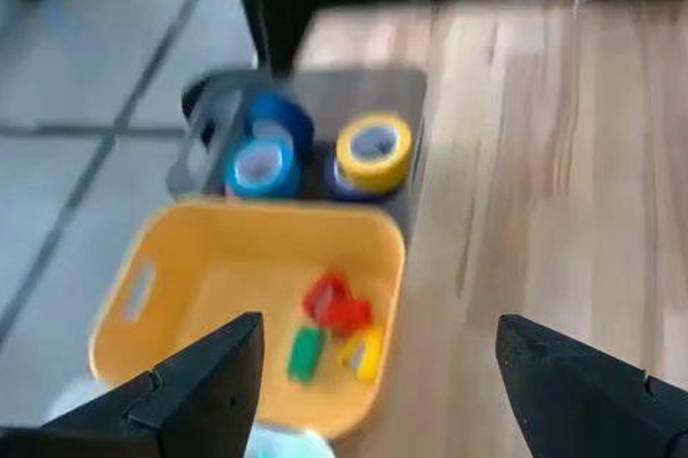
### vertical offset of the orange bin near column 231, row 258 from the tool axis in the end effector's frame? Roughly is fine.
Go 8 centimetres down.

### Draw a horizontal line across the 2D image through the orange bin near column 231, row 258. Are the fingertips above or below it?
The fingertips appear below the orange bin near column 231, row 258 in the 2D image.

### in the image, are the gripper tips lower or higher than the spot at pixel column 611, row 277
In the image, the gripper tips appear lower than the spot at pixel column 611, row 277.

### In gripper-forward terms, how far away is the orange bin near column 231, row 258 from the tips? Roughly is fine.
28 centimetres more.

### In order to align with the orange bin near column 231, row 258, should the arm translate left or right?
Left, that's it.

